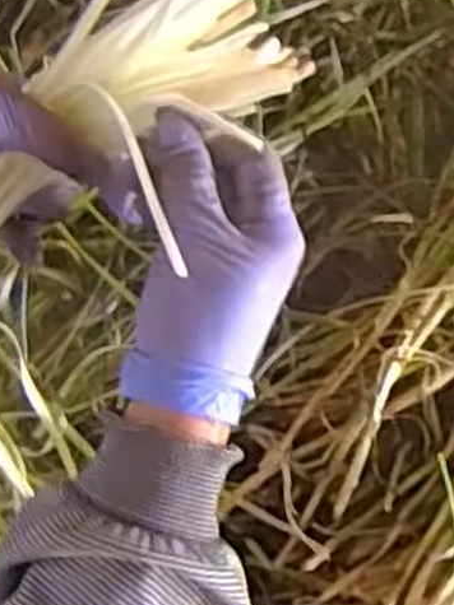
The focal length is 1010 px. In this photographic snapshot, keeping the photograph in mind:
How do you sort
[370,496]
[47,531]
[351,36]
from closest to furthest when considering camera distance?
[47,531]
[370,496]
[351,36]

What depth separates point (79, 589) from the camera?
0.369 m

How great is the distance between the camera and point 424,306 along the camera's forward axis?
0.722 metres

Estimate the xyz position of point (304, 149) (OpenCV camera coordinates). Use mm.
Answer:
(59, -119, 782)

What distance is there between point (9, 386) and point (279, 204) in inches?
15.39

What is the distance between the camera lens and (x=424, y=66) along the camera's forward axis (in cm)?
83.3

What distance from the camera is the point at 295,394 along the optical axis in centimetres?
73.0

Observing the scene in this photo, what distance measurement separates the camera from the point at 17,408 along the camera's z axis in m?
0.727

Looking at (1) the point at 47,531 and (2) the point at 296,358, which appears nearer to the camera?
(1) the point at 47,531

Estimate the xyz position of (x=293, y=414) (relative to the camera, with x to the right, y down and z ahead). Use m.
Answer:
(0.047, 0.079, 0.730)

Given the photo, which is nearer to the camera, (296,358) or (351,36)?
(296,358)

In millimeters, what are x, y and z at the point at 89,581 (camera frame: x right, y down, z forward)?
(-50, 100, 368)

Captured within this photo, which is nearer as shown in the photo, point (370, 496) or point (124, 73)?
point (124, 73)

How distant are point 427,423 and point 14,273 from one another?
31.6 centimetres

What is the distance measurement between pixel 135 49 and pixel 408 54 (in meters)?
0.486

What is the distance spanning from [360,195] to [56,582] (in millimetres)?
479

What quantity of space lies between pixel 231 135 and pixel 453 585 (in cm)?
41.1

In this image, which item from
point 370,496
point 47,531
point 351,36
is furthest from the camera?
point 351,36

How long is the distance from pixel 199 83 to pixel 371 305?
1.165ft

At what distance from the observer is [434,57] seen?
0.839 metres

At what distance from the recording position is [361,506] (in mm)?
723

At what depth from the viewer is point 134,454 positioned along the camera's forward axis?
37.5 centimetres

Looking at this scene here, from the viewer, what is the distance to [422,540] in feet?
2.330
